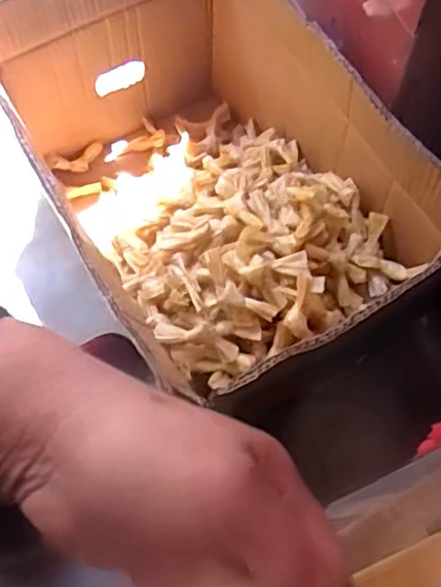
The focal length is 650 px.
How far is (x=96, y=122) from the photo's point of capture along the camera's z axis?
840 mm

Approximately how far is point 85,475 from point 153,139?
2.267 ft

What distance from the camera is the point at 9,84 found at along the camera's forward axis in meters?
0.709

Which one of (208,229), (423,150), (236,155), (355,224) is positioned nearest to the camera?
(423,150)

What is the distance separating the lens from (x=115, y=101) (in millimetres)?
831

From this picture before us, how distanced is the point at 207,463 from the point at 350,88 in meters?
0.491

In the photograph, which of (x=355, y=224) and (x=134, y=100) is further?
(x=134, y=100)

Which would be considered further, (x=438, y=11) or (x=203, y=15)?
(x=203, y=15)

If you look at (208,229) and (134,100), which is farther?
(134,100)

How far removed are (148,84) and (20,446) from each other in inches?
27.67

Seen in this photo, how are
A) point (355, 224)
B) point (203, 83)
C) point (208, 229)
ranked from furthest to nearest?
point (203, 83) → point (355, 224) → point (208, 229)

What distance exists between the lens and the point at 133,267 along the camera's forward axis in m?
0.689

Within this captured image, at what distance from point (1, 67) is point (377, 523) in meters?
0.591

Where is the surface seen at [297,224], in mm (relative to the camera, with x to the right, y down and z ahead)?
(74, -66, 615)

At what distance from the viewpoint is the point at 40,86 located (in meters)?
0.744

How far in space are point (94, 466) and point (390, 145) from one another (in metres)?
0.462

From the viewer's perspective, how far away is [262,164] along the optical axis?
29.99 inches

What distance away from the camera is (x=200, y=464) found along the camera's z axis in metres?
0.203

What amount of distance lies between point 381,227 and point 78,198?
394mm

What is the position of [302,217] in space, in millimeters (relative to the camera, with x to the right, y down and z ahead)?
(78, -73, 612)

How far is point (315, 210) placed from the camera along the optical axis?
0.608 metres

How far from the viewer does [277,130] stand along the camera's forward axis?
0.785 meters

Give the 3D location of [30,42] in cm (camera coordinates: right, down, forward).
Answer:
(-20.3, -26.8, 68.5)
